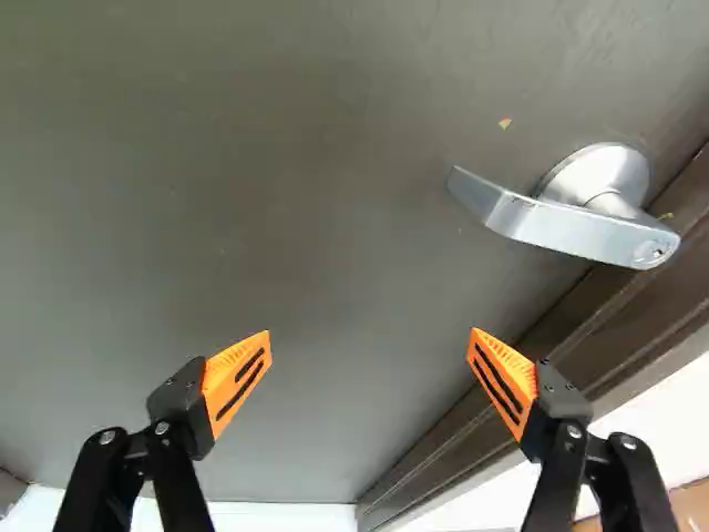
the door handle at column 571, row 229 observed depth (cm)	14.2
point column 289, row 386 observed depth (cm)	35.3
point column 131, row 19 observed depth (cm)	13.0
point column 338, row 96 observed depth (cm)	15.7
point column 326, row 345 observed depth (cm)	30.2
point column 84, row 173 observed depth (cm)	17.5
